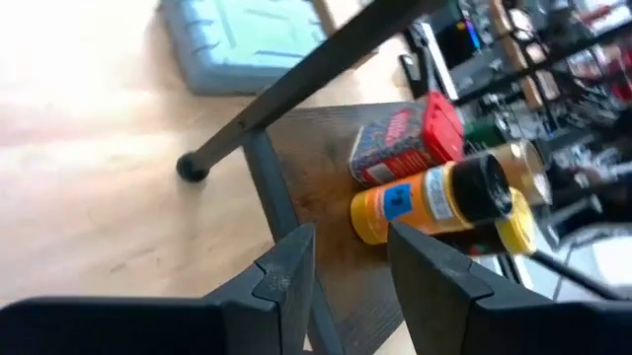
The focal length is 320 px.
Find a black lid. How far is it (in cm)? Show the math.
Pixel: (479, 178)
Edges: (471, 158), (490, 221)
Size in pixels = √((490 - 471)² + (221 - 158)²) = 66 px
Real size ≈ 4.2 cm
Depth = focal length × real size / size in pixels = 320 × 4.2 / 66 = 20.4 cm
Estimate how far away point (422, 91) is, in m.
0.660
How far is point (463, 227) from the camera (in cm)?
21.3
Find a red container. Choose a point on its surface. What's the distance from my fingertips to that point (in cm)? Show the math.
Where the fingertips would meet: at (347, 235), depth ≈ 11.0 cm
Red container: at (407, 143), depth ≈ 24.2 cm
Ahead = object depth - fingertip depth = 24.2 - 11.0 = 13.2 cm
Right of the fingertips ≈ 5.7 cm
Down from the fingertips ≈ -4.7 cm
Straight-line distance = √(ahead² + right² + down²) = √(13.2² + 5.7² + (-4.7)²) = 15.1 cm
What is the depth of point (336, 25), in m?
0.447
